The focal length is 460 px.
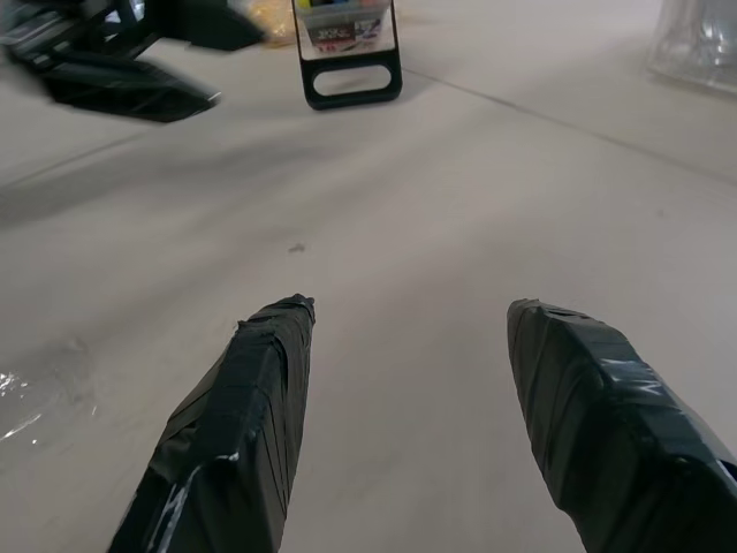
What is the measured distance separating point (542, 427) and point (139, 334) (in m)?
0.18

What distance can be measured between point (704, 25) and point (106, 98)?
14.77 inches

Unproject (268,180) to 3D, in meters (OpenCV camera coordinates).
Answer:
(-0.060, -0.060, 0.279)

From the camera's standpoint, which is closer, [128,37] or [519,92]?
[128,37]

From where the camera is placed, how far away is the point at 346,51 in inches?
13.94

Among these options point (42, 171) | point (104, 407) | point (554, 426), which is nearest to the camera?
point (554, 426)

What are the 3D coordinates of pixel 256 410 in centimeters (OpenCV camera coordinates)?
(-1.5, 1.8, 6.0)

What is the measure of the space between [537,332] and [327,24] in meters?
0.33

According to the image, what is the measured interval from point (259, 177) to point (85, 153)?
15.5 centimetres

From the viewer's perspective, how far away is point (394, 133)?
1.025 feet

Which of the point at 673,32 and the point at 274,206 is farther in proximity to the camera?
the point at 673,32

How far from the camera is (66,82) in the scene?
21.1 centimetres

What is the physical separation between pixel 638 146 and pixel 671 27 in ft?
0.42

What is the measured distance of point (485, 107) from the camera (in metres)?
0.33

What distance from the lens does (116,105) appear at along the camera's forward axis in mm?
221

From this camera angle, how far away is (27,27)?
21.1cm

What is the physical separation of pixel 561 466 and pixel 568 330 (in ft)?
0.07

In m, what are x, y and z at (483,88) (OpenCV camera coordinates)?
(0.091, -0.148, 0.354)

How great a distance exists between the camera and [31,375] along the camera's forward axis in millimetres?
187

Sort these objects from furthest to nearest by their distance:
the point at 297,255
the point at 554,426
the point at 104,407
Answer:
the point at 297,255 → the point at 104,407 → the point at 554,426

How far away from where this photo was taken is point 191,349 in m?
0.19

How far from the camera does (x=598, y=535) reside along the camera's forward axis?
65 millimetres

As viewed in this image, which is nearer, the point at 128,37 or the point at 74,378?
the point at 74,378
